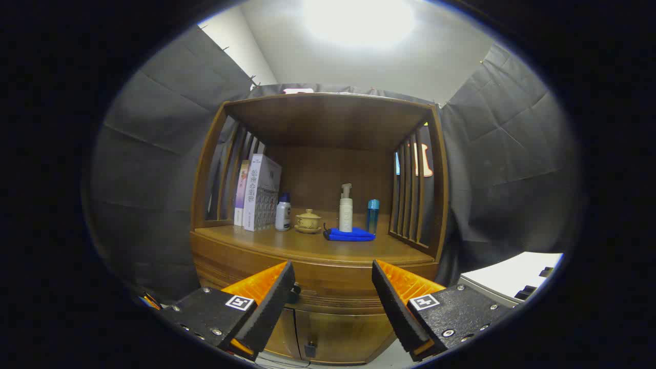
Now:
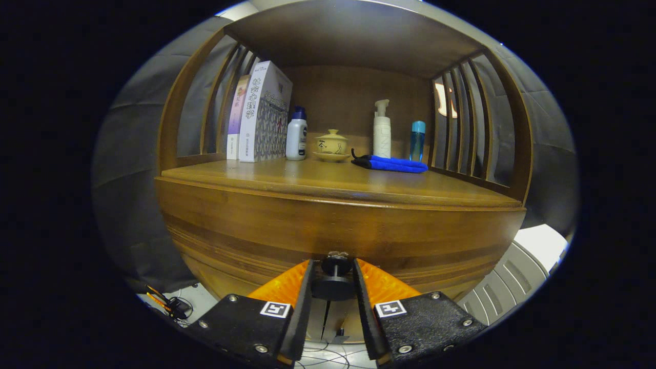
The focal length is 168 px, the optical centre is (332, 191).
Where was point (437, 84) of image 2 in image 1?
[396, 157]
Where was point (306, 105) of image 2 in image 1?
[292, 183]
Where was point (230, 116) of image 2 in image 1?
[236, 193]
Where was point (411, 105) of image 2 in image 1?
[375, 179]
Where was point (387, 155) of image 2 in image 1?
[349, 227]
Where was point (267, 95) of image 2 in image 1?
[262, 184]
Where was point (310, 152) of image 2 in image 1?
[292, 226]
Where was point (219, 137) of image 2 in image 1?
[229, 207]
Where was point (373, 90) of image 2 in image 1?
[344, 169]
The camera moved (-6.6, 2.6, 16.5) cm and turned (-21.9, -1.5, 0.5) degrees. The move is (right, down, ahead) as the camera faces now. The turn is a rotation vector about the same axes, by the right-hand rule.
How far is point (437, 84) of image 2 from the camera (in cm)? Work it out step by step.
In image 1: (396, 157)
Lens distortion: too large to triangulate
Depth ≈ 33.2 cm
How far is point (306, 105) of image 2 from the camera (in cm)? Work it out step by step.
In image 1: (292, 183)
Lens distortion: too large to triangulate
Depth ≈ 43.9 cm
